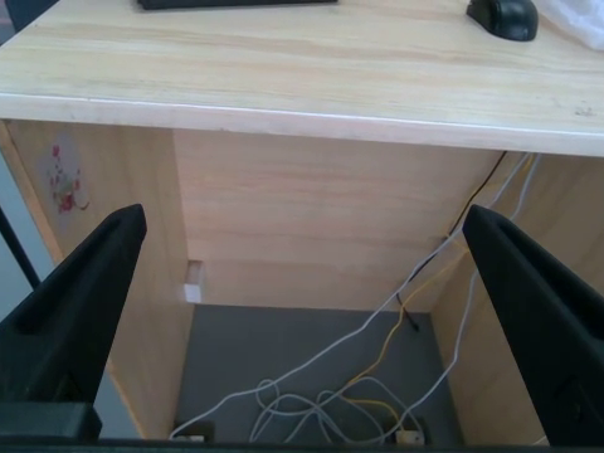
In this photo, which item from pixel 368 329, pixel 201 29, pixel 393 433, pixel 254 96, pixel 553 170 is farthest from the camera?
pixel 368 329

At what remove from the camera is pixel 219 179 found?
0.928 meters

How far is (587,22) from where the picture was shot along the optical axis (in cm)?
44.2

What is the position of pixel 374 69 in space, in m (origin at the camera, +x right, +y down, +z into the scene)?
(0.061, -0.134, 0.364)

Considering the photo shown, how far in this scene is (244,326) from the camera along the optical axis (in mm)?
1204

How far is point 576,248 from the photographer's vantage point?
0.775 metres

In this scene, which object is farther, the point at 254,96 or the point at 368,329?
the point at 368,329

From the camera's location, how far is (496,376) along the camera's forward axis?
0.979 m

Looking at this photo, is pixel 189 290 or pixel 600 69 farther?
pixel 189 290

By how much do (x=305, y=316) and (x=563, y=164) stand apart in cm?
76.2

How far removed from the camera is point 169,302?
877 millimetres

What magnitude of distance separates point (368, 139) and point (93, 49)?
0.244 meters

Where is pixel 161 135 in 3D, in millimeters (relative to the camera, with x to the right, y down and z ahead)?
(-264, -169, 759)

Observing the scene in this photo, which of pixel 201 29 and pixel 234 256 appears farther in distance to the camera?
pixel 234 256

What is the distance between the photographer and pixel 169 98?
29.9cm

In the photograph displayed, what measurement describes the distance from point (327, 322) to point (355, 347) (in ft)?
0.353

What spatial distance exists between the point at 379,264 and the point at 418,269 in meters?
0.113

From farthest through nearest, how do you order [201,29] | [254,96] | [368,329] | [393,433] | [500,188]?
[368,329], [393,433], [500,188], [201,29], [254,96]

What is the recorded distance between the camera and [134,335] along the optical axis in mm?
637

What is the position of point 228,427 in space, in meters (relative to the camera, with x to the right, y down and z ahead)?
(-0.191, 0.514, 1.033)

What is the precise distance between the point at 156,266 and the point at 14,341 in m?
0.725

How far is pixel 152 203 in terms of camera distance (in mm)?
720

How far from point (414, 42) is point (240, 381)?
956 millimetres
